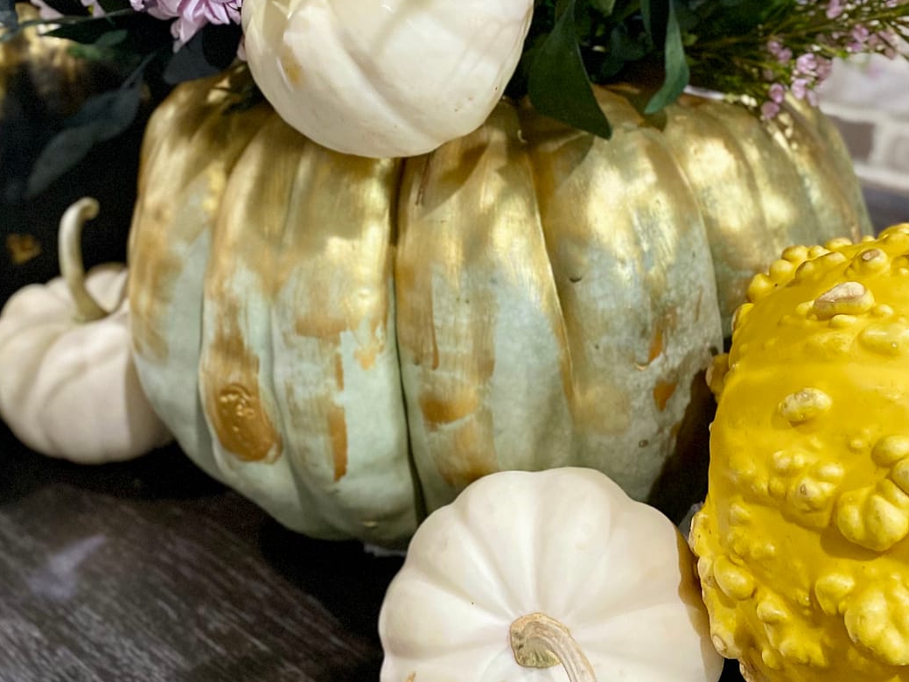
### What length does the gold painted pumpkin at (453, 297) have?
225 mm

